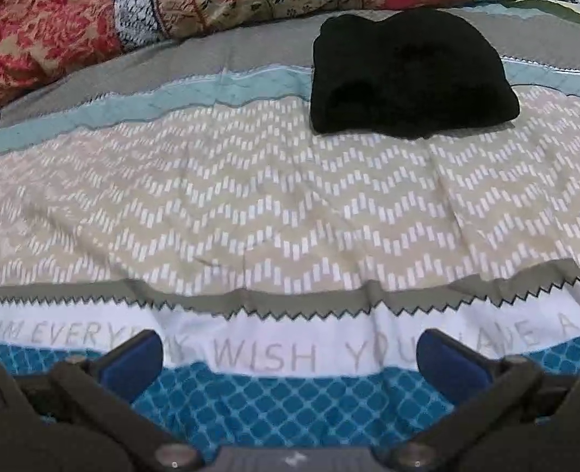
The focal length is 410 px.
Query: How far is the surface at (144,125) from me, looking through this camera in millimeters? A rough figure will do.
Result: around 440 mm
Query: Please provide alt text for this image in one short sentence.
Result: A gripper is positioned above a patterned bedspread on which a folded black cloth lies.
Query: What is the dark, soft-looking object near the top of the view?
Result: A folded black cloth or garment
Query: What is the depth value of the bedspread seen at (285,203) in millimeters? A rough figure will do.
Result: around 314 mm
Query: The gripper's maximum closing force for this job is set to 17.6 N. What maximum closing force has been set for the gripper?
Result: 17.6 N
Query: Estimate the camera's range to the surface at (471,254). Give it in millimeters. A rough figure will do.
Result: around 254 mm
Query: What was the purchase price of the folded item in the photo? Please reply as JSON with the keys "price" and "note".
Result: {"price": null, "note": "The purchase price cannot be determined from the photo."}
